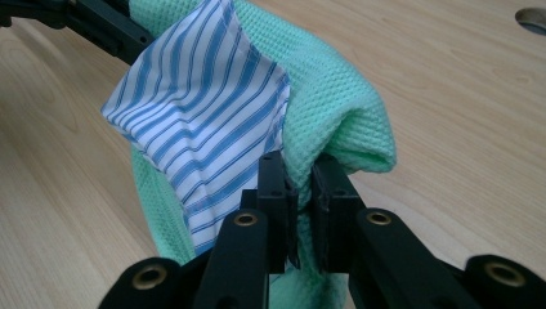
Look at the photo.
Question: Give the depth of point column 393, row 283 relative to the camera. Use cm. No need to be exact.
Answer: Its depth is about 5 centimetres.

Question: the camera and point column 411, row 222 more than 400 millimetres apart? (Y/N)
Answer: N

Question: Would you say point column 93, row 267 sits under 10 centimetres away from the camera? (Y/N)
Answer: N

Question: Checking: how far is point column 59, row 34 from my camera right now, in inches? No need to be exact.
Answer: It's about 12 inches away.

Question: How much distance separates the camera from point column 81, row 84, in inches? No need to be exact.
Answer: I'd say 10 inches.

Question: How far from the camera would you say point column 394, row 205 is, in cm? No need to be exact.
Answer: 19 centimetres from the camera.

